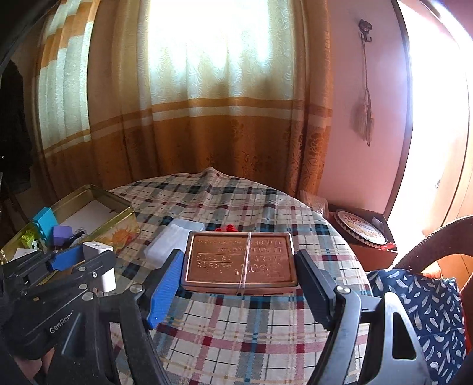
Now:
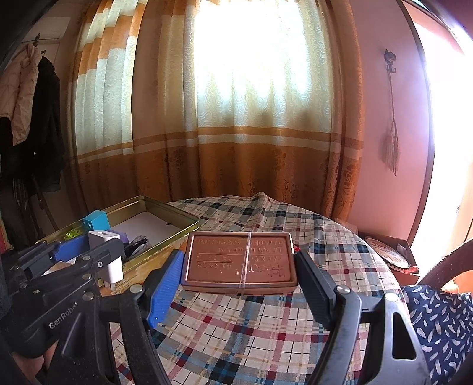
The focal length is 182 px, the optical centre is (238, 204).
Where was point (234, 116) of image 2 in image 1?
[187, 89]
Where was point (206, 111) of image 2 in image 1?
[159, 87]
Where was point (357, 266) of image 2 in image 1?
[313, 252]
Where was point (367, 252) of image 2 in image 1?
[328, 234]
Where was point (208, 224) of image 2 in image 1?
[151, 207]
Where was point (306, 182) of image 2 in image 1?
[268, 153]
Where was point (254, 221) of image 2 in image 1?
[198, 200]
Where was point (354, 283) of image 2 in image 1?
hidden
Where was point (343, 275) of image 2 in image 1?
hidden
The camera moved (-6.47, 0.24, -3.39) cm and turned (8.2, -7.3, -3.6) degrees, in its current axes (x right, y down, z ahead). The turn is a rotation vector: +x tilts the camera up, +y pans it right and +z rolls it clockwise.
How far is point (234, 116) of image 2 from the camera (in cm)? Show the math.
Same point in image 1: (187, 89)
Lens distortion: too large to triangulate
Depth by eye: about 61.2 cm
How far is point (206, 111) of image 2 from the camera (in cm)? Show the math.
Same point in image 1: (159, 87)
Lens distortion: too large to triangulate
Depth by eye: about 62.6 cm
